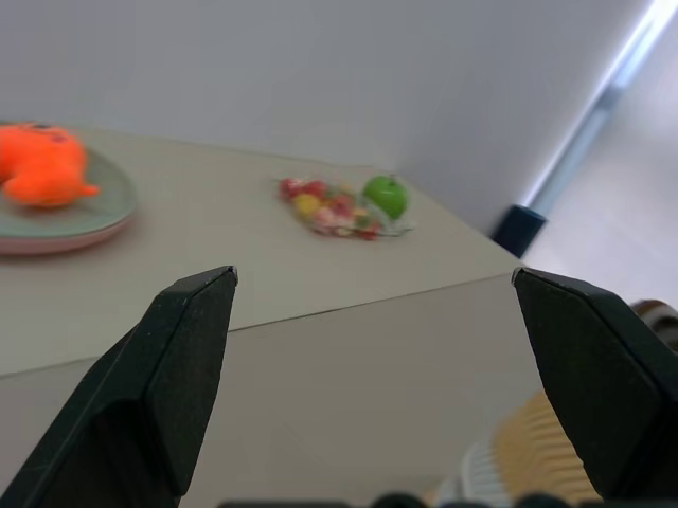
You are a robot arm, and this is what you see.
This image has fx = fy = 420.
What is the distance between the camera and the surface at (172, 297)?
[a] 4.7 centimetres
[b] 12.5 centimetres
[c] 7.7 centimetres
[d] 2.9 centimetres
[c]
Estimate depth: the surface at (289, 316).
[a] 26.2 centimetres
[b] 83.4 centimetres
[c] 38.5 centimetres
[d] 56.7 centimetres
[c]
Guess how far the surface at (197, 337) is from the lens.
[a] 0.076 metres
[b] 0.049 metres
[a]
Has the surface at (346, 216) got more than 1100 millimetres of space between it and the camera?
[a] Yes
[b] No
[b]
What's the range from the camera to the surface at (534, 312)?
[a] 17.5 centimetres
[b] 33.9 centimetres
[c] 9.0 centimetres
[c]
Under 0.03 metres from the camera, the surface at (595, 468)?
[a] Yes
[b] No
[b]
